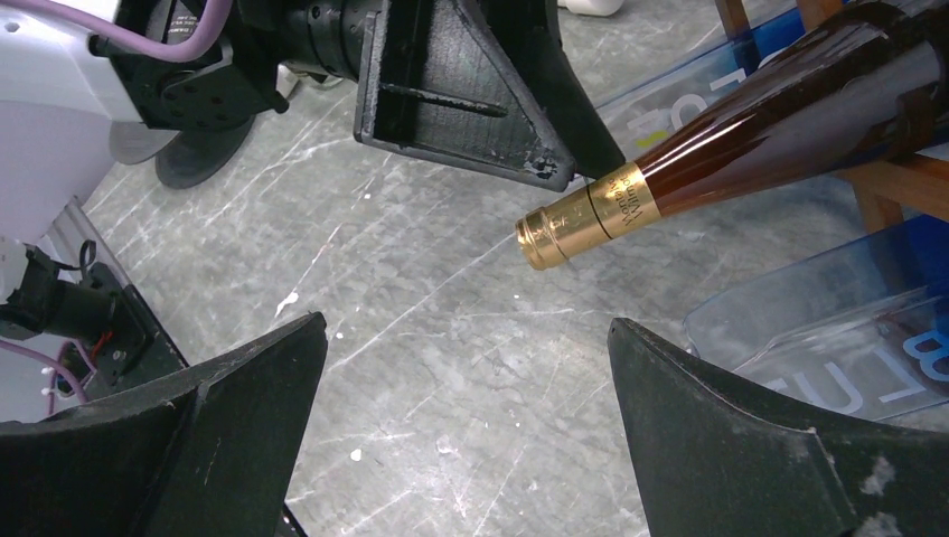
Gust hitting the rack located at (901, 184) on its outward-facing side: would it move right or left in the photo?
left
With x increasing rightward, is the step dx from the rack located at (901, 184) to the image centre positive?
no
